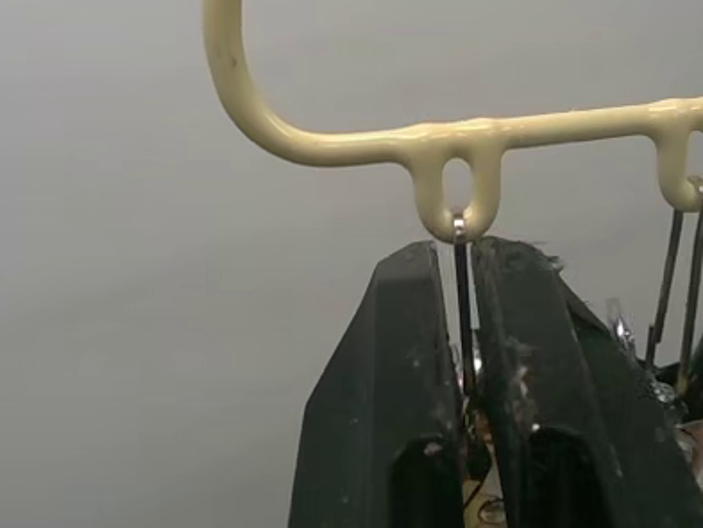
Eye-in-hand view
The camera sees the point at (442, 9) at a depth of 69cm.
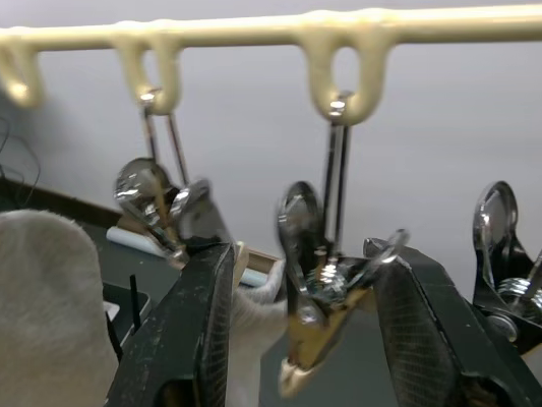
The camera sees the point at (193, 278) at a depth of 8cm.
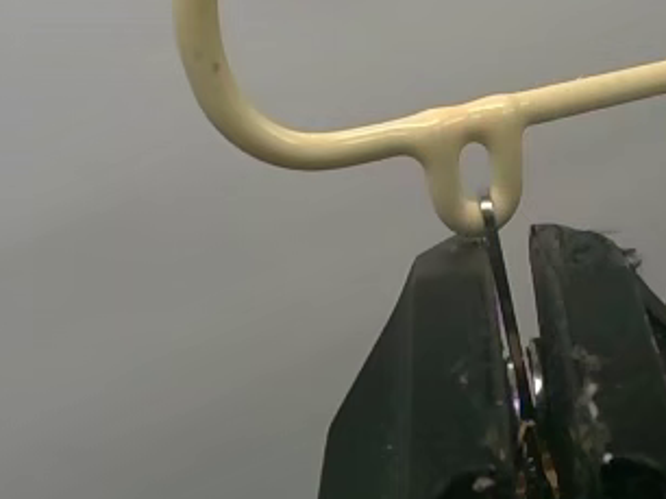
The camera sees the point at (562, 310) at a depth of 8cm.
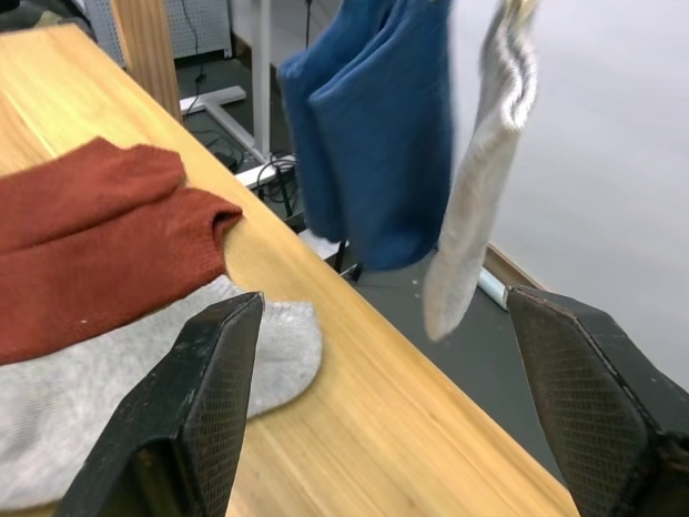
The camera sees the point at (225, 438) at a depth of 7cm.
